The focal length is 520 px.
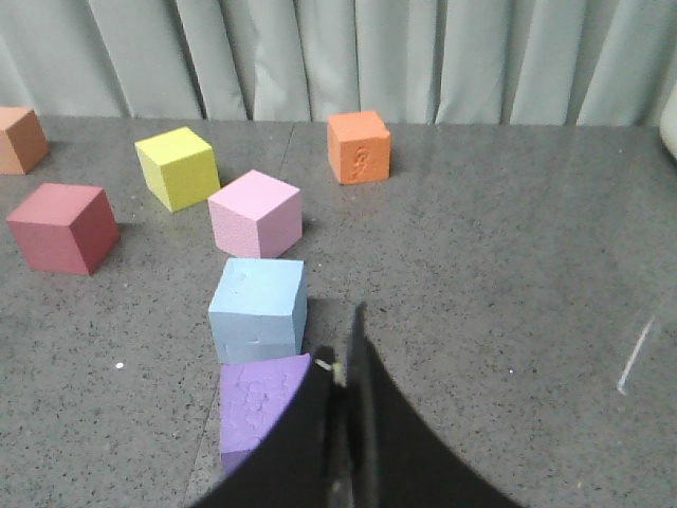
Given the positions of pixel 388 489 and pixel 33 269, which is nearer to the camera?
pixel 388 489

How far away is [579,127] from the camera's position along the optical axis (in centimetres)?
70.1

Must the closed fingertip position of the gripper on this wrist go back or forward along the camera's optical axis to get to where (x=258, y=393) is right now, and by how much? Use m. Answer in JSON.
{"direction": "forward", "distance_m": 0.201}

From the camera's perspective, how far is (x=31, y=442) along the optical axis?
13.99 inches

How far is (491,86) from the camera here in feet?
2.23

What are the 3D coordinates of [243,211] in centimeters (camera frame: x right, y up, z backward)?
(-8.1, 2.7, -46.1)

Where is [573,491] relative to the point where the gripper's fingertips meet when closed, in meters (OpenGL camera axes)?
(0.146, -0.124, -0.211)

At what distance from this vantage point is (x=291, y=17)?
0.65 m

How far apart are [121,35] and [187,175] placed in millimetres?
253

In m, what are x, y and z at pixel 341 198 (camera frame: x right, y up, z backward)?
(0.007, 0.048, -0.578)

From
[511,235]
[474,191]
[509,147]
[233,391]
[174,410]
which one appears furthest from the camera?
[509,147]

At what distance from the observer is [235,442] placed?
291 millimetres

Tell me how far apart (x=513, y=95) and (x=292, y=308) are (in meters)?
0.48

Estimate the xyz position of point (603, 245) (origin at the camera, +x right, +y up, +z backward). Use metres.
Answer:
(0.261, -0.003, -0.511)

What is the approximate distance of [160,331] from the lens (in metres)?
0.43

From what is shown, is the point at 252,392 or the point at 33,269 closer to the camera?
the point at 252,392

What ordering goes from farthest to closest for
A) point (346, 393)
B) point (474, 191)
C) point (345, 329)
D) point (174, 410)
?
point (474, 191)
point (345, 329)
point (174, 410)
point (346, 393)

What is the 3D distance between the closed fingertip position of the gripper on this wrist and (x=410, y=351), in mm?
307

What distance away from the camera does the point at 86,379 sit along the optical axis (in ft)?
1.30

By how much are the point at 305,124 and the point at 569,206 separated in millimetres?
357

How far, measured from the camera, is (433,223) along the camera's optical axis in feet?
1.77

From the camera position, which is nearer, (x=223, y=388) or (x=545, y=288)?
(x=223, y=388)

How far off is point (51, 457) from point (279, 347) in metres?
0.17

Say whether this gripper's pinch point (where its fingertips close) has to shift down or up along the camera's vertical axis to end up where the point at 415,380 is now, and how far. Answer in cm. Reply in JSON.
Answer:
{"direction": "down", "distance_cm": 7.2}

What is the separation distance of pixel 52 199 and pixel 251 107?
332 mm

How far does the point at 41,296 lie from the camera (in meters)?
0.46

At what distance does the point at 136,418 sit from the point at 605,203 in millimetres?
501
